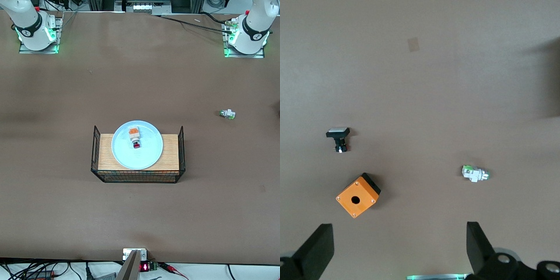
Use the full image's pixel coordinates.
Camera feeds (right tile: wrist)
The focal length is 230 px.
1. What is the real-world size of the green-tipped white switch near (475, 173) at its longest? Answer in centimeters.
7.0 cm
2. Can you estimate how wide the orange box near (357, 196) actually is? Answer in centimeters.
9.5 cm
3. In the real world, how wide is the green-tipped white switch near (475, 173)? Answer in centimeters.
3.7 cm
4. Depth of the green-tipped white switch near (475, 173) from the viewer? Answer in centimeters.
55.1 cm
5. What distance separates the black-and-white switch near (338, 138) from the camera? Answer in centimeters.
56.1 cm
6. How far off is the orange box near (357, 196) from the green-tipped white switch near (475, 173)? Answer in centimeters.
29.1 cm
